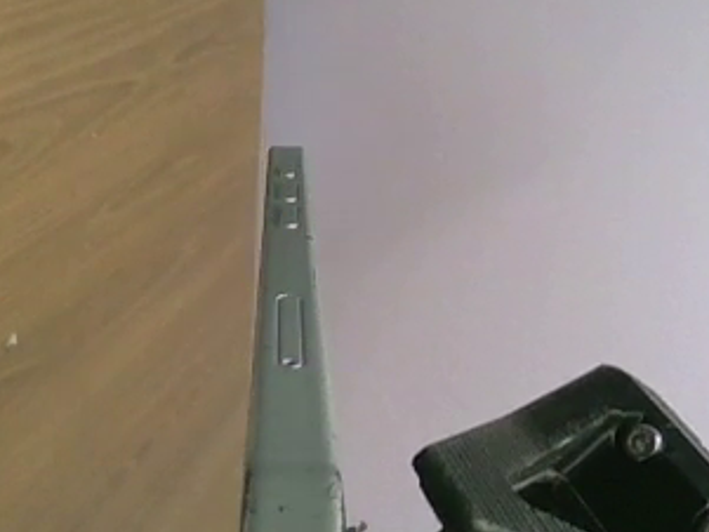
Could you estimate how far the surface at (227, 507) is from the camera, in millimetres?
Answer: approximately 894 millimetres
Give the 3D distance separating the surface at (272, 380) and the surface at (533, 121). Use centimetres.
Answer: approximately 69.0 centimetres
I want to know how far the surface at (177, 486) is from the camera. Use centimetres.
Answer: approximately 75.5 centimetres
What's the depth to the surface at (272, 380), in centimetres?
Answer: approximately 10.2 centimetres
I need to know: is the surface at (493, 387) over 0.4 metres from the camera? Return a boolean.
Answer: true
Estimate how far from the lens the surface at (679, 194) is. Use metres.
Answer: approximately 0.750 metres
